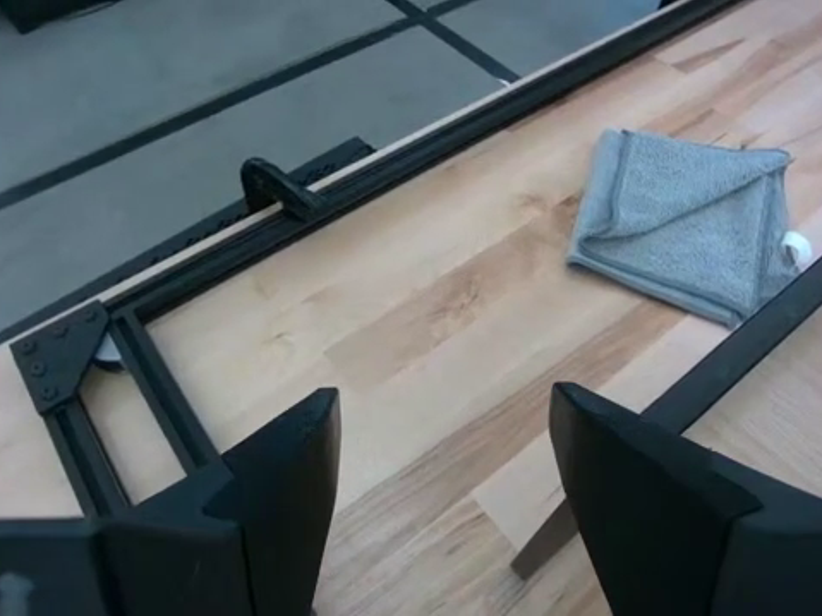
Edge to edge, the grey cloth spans 15.2 cm.
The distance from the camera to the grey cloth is 42.7 cm.
